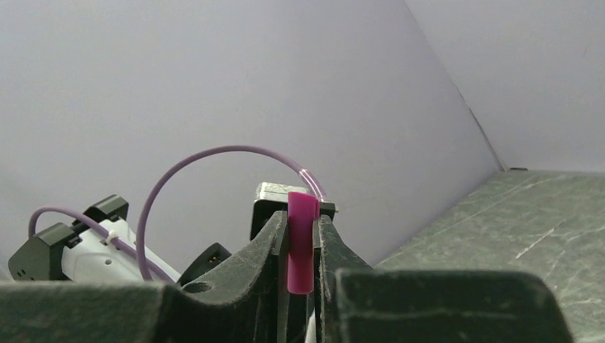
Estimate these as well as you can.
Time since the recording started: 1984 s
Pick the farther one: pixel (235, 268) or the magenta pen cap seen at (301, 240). the magenta pen cap seen at (301, 240)
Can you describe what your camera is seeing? Black gripper fingers hold a bright pink cylindrical object, with a white and black robot arm with purple cables behind it, pale walls and a grey-green surface.
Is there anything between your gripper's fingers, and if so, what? Yes, I'm holding a small, bright pink cylindrical object upright between my fingers.
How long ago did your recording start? 1984 seconds
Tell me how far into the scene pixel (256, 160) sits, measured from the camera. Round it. 31 inches
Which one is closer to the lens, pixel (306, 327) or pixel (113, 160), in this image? pixel (306, 327)
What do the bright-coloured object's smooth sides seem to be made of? Probably plastic
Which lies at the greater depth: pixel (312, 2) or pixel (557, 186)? pixel (312, 2)
